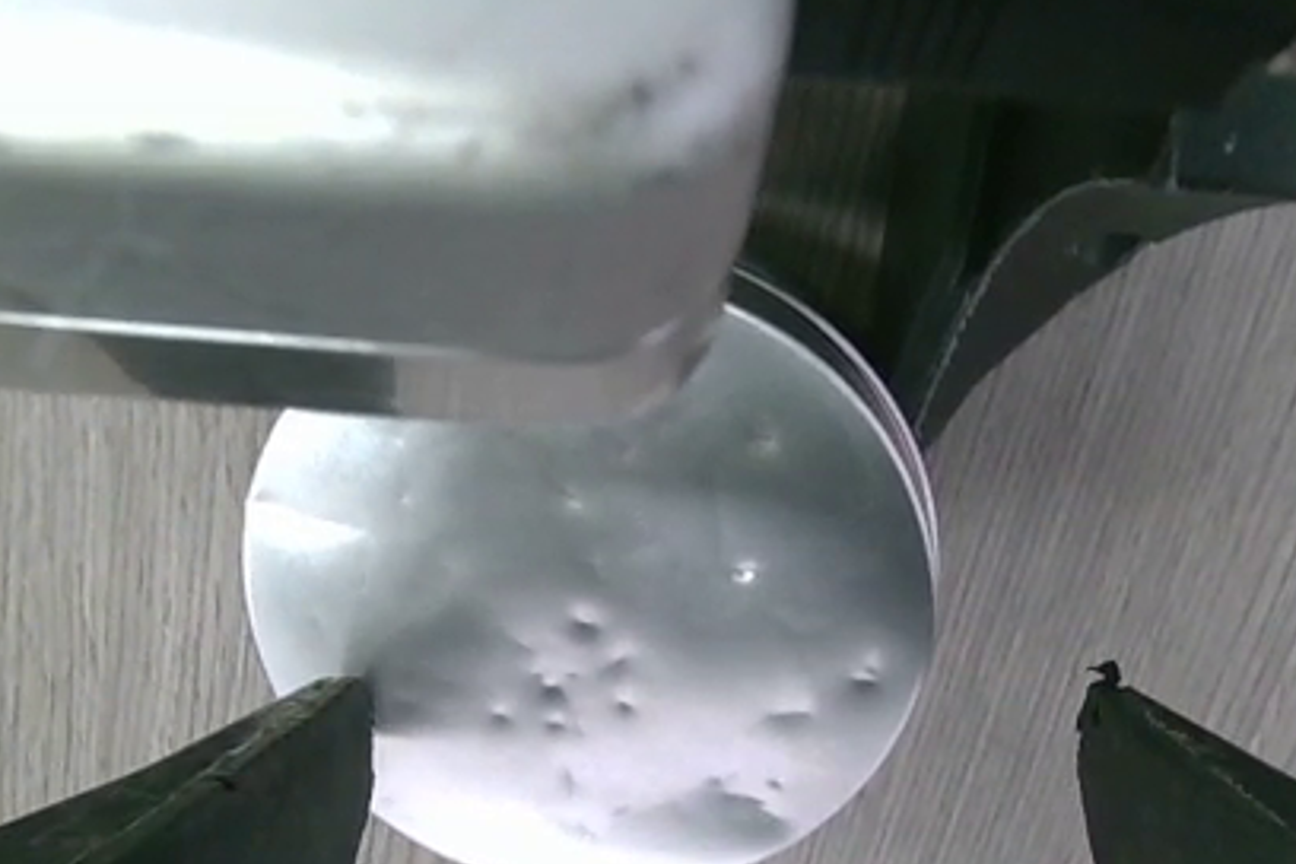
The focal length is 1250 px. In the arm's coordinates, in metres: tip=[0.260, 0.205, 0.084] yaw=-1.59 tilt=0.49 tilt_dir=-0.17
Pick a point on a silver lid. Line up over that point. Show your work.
Silver lid: pixel (640, 636)
Where the gripper would land: (714, 712)
Error right in the image ≈ -0.009 m
Error up in the image ≈ 0.010 m
Image right, in the arm's axes = (cos(yaw), sin(yaw)) = (cos(-1.59), sin(-1.59)) = (-0.019, -1.000)
Image up, in the arm's axes = (-sin(yaw), cos(yaw)) = (1.000, -0.019)
Move = error right × image right + error up × image up = -0.009 × (-0.019, -1.000) + 0.010 × (1.000, -0.019) = (0.010, 0.009) m
Target = tip + move = (0.260, 0.205) + (0.010, 0.009) = (0.270, 0.214) m
Distance to move = √(0.010² + 0.009²) = 0.013 m
Lined up already (within 0.02 m)? 0.013 < 0.02, so yes
